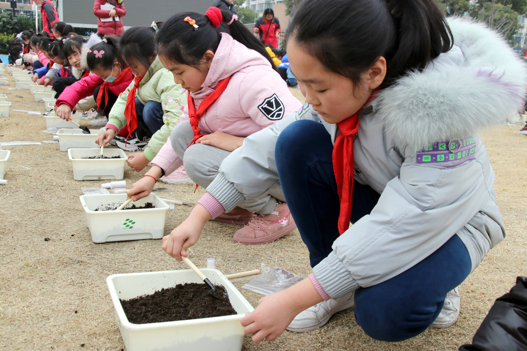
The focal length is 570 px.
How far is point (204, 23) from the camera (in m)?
1.638
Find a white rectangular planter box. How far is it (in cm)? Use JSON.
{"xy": [123, 217], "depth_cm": 155.0}
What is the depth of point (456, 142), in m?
1.041
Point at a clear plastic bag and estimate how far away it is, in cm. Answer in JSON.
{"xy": [272, 280], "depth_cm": 137.6}
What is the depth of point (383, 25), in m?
1.023
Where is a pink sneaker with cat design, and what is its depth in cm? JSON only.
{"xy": [266, 227], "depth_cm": 162.9}
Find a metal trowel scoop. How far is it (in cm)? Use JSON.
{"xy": [207, 281], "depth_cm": 120.8}
